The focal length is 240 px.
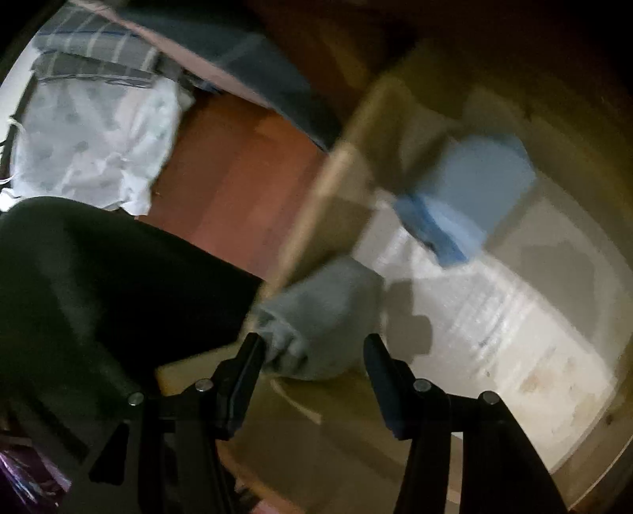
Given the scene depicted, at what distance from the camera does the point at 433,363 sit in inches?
6.29

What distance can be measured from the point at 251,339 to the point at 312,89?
0.16 meters

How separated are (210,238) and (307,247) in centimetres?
55.8

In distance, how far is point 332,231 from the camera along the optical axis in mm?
161

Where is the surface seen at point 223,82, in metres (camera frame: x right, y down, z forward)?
(-0.200, -0.433, 0.397)

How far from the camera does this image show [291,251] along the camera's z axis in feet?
0.48

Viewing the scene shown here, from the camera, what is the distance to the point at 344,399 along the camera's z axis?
0.482ft

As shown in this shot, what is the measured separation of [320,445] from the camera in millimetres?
108

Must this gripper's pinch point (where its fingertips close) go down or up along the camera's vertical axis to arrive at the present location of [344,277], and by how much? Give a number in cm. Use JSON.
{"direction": "up", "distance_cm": 3.4}

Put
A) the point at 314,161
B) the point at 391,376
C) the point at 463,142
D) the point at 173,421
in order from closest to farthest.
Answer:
1. the point at 173,421
2. the point at 391,376
3. the point at 463,142
4. the point at 314,161

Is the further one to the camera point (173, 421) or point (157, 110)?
point (157, 110)

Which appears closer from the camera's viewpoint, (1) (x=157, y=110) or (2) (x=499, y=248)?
(2) (x=499, y=248)

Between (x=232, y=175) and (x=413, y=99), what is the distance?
1.809ft

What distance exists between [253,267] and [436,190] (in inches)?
19.28

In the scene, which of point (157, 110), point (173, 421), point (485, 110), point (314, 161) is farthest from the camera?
point (157, 110)

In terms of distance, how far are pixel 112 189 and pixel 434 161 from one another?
1.07 m

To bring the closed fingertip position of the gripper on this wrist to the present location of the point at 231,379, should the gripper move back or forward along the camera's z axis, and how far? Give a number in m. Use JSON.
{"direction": "back", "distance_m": 0.049}

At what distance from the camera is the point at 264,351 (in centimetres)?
11.3

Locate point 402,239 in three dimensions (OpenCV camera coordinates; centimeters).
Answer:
(6.7, -2.5, 17.0)

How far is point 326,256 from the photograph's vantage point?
0.558 feet

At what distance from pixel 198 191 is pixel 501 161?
74.3 centimetres

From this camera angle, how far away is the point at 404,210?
0.456 feet

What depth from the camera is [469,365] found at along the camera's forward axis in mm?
147

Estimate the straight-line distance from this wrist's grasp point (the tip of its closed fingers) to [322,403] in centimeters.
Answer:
4.6

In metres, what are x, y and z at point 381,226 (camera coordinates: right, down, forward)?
(0.052, -0.035, 0.176)

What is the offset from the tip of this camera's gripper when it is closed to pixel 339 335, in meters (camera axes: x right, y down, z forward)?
(0.014, -0.003, 0.000)
